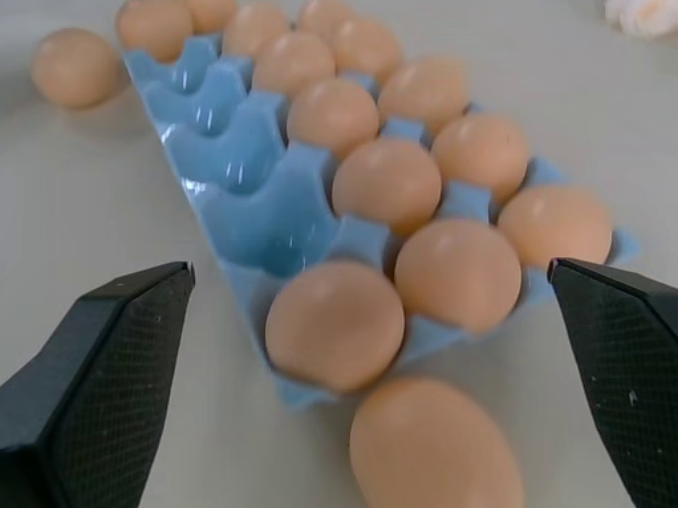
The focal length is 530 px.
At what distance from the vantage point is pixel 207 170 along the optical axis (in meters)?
0.241

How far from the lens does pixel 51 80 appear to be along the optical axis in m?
0.292

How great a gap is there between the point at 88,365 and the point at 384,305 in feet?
0.362

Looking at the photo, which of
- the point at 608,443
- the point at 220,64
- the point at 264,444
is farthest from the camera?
the point at 220,64

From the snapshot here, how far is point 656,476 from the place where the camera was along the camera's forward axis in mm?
70

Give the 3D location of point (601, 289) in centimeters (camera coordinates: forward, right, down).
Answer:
(8.5, 4.3, 0.6)

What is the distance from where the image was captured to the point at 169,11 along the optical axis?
34.1cm

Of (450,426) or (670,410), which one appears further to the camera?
(450,426)

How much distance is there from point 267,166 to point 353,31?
0.345 feet

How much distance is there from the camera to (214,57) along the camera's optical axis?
1.024 feet

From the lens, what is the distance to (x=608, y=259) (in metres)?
0.214

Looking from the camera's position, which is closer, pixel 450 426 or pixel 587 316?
pixel 587 316

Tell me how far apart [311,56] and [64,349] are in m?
0.240

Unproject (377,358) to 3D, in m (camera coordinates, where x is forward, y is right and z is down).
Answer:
(0.158, 0.011, 0.031)

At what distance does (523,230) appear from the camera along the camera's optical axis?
200 mm

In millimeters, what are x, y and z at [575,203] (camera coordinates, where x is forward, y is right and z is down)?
(203, 92, -20)

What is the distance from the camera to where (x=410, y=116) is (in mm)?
260

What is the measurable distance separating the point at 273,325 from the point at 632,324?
0.108 metres

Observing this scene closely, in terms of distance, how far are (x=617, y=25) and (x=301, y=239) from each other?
0.365m

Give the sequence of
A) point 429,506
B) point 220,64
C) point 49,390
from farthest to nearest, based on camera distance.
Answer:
point 220,64 → point 429,506 → point 49,390

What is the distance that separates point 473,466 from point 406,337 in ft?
0.148

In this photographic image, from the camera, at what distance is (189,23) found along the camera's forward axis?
35.0 cm

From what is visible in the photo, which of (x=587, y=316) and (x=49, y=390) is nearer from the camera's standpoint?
(x=49, y=390)
